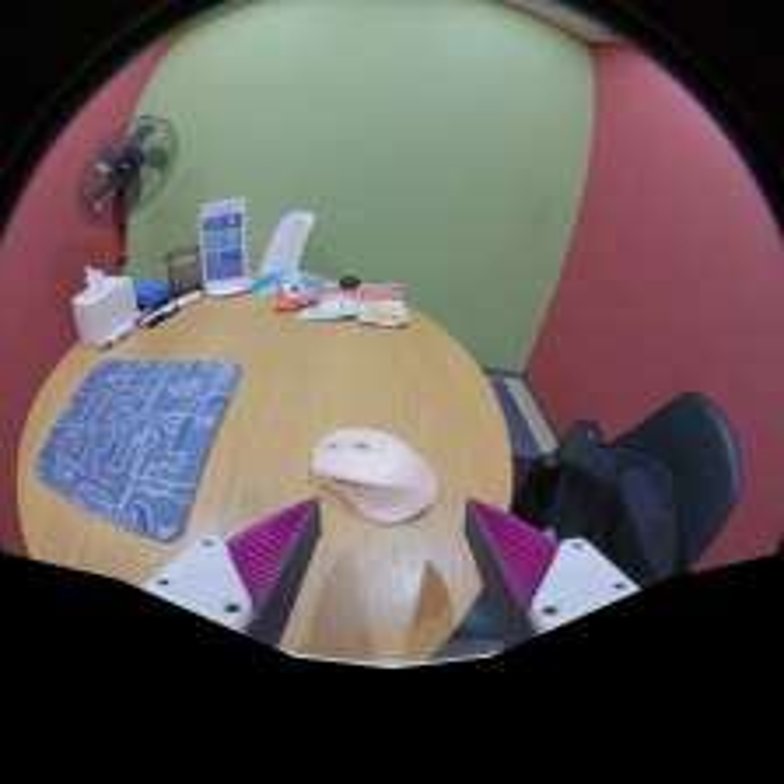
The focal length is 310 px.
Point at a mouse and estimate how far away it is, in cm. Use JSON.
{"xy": [379, 474], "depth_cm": 23.7}
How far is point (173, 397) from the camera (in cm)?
29.8
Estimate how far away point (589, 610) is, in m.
0.053
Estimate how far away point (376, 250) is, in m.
1.267
